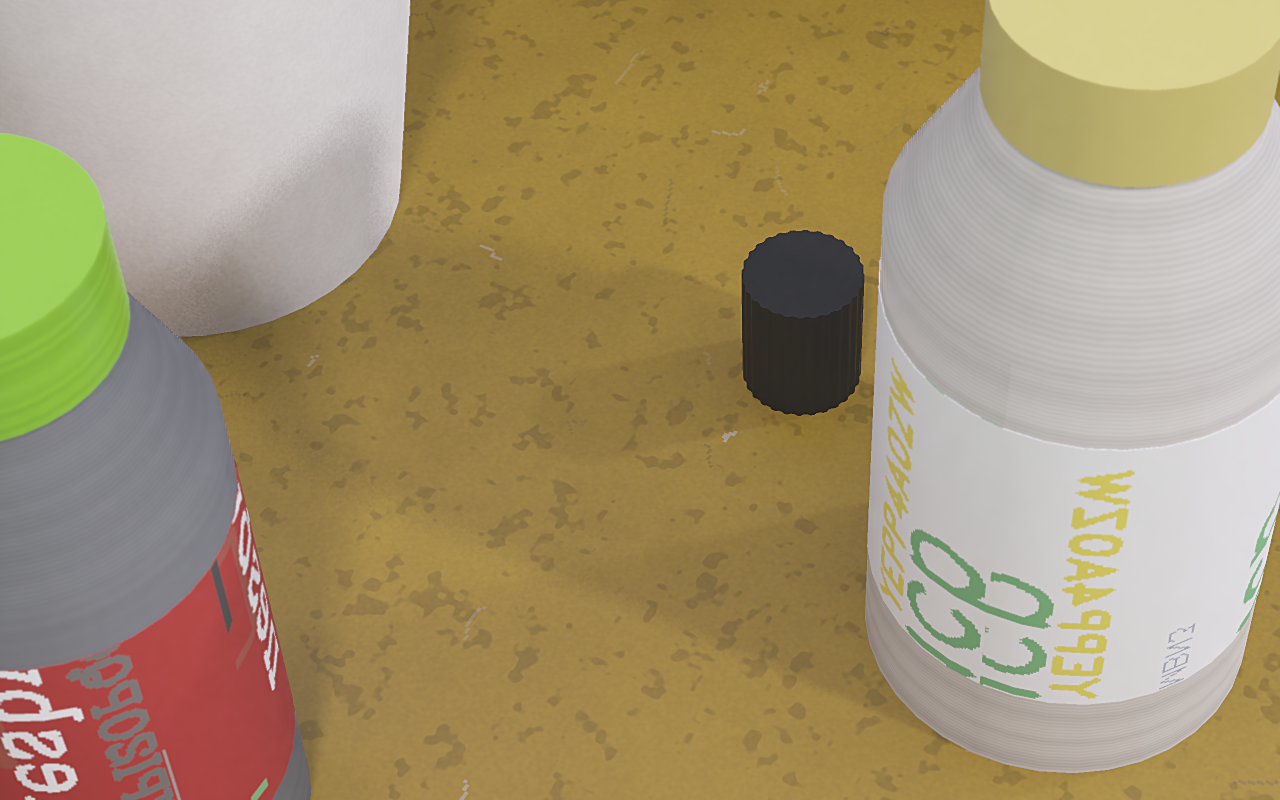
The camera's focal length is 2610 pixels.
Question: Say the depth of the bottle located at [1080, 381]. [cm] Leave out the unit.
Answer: 26.8

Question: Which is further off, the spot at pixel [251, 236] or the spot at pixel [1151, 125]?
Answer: spot at pixel [251, 236]

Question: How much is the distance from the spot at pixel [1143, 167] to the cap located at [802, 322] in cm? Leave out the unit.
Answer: 9.5

